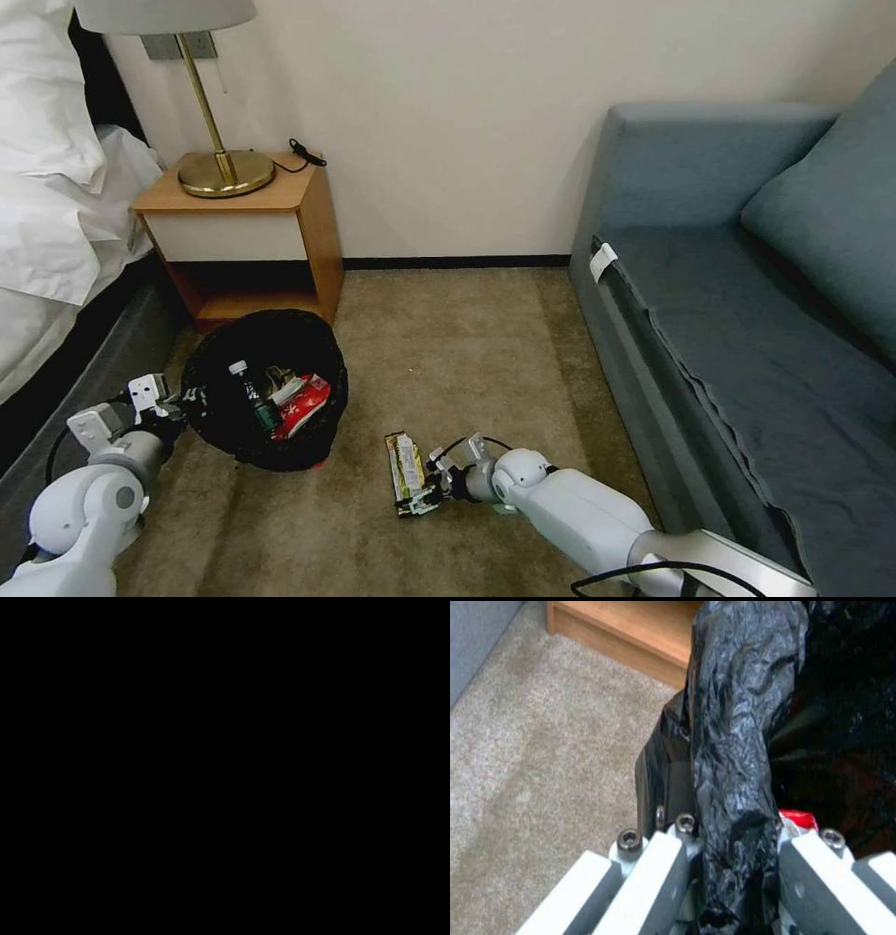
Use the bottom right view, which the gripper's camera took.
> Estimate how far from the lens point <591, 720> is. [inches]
21.4 inches
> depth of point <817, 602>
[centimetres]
14.2 centimetres
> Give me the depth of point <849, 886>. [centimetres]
7.1 centimetres
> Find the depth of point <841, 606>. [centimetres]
15.0 centimetres
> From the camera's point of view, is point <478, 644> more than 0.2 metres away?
yes
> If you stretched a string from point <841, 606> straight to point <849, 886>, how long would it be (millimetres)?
127 millimetres
